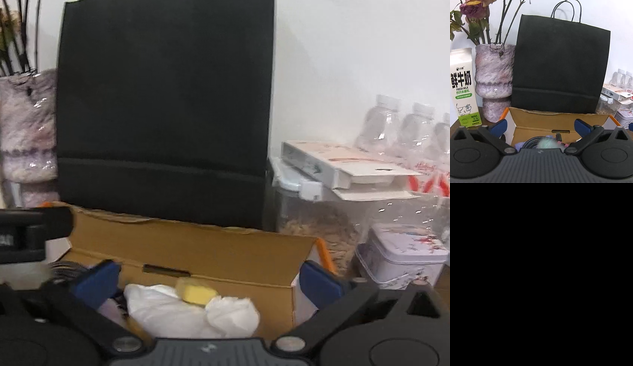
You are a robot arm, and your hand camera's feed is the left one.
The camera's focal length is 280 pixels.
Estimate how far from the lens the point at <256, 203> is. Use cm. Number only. 27.3
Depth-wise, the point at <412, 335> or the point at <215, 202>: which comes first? point at <412, 335>
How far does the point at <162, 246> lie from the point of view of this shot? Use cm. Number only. 29.6
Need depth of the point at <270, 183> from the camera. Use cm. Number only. 28.7
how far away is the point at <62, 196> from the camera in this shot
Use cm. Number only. 30.9
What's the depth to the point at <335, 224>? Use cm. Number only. 28.3
